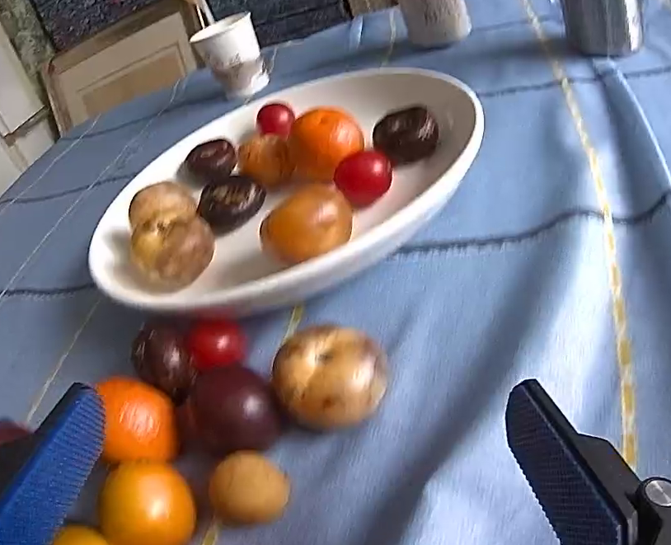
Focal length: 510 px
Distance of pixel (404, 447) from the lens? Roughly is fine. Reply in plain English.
Pixel (404, 447) appears at a camera distance of 7 inches.
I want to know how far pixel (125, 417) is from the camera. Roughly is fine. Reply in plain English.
Judging by eye, pixel (125, 417) is 7 inches from the camera.
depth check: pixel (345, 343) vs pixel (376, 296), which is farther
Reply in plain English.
Comparing pixel (376, 296) and pixel (345, 343), the more distant object is pixel (376, 296).
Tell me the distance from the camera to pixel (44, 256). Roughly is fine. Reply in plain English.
From the lens, pixel (44, 256) is about 16 inches away.
